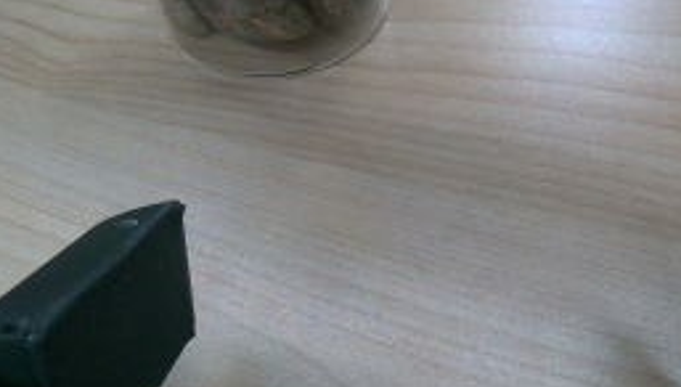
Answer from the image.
What's the distance from my viewpoint to point (300,276)? (Unit: inches) 4.7 inches
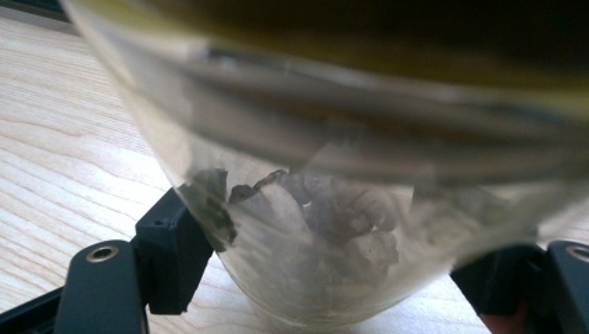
What's the distance from my viewpoint to point (154,201)? (Unit: inches) 6.8 inches
